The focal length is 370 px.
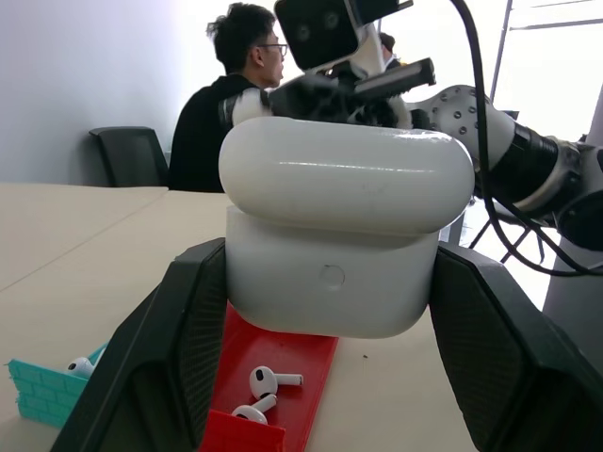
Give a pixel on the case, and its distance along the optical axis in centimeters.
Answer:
(344, 227), 8.0 centimeters

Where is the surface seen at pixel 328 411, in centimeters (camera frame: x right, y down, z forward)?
(1.6, 10.9, 21.9)

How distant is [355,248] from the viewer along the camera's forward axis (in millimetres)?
84

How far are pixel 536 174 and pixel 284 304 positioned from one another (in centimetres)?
26.1

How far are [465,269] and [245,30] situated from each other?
102.9 cm

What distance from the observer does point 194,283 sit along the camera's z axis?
7.3cm

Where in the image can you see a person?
(236, 85)

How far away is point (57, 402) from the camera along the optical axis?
19.4 centimetres

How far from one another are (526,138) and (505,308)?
25.2 centimetres

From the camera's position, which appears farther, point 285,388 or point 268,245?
point 285,388

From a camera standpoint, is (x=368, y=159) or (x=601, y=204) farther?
(x=601, y=204)

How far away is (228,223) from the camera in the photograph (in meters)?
0.091

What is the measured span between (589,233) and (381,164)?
0.935 ft

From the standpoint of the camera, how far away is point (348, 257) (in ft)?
0.277

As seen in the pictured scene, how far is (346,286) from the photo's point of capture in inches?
3.38

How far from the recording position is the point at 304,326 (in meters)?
0.089

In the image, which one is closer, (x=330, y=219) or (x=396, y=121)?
(x=330, y=219)

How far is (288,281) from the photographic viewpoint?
0.087m

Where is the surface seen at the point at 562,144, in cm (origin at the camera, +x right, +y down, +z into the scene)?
(19.6, -6.2, 27.5)
